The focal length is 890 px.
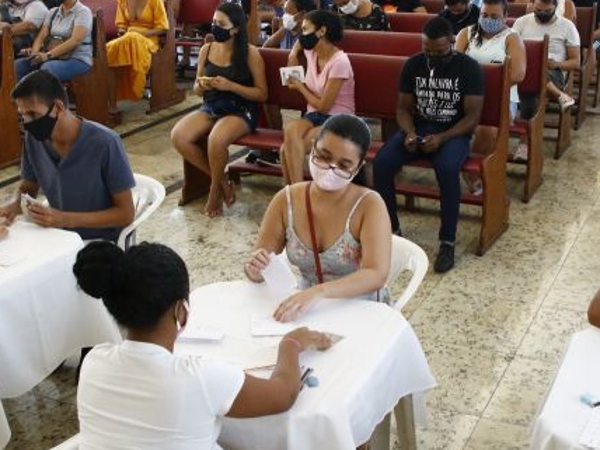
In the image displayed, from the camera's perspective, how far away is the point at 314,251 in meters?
2.82

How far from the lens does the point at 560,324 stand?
12.8ft

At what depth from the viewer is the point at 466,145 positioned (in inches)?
186

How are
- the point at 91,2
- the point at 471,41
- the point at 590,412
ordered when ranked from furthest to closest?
the point at 91,2 > the point at 471,41 > the point at 590,412

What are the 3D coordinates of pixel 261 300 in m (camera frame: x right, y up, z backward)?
(-0.11, -0.22, -2.59)

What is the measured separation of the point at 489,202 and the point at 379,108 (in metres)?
0.99

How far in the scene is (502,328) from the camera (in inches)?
153

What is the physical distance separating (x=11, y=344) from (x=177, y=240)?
2.13 meters

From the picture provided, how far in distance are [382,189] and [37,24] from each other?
3801mm

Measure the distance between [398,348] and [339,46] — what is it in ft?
11.5

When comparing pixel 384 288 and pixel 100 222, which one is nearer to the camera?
pixel 384 288

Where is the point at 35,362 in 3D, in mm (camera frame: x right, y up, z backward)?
(-887, -464, -3049)

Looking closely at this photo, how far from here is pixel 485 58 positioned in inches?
218

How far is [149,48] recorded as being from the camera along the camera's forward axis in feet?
25.0

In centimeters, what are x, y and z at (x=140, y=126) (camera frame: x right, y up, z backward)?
(-131, 81, -748)

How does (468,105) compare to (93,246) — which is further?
(468,105)

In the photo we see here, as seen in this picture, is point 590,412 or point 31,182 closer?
point 590,412

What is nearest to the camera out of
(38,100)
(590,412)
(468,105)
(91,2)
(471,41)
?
(590,412)

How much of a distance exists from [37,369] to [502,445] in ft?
5.32

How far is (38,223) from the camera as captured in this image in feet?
11.1

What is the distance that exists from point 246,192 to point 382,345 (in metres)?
3.58

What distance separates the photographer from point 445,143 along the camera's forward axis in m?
4.68

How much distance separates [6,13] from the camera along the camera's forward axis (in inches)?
303
